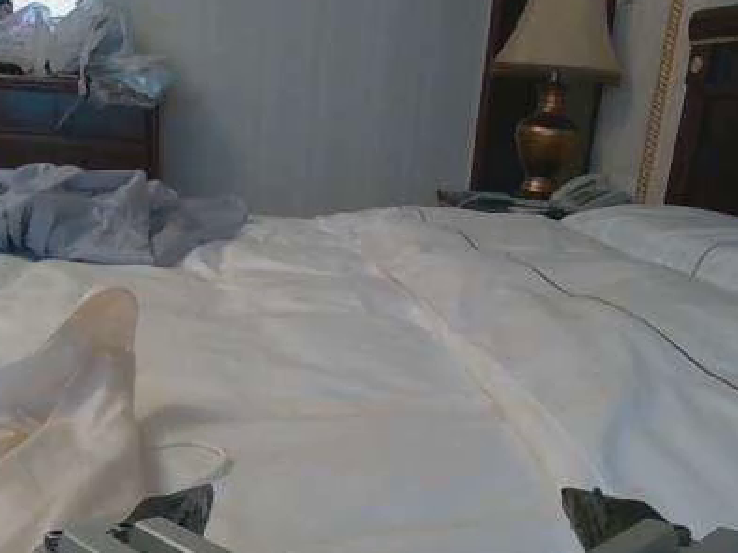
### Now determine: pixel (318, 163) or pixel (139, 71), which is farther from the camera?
pixel (318, 163)

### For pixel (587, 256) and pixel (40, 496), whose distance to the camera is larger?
pixel (587, 256)

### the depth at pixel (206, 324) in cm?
85.2 centimetres

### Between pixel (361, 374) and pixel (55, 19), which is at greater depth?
pixel (55, 19)

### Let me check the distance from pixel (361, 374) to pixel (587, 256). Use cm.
58.9 centimetres

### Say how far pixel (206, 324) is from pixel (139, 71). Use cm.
244.8 centimetres

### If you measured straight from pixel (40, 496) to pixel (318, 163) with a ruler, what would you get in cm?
337.8 centimetres

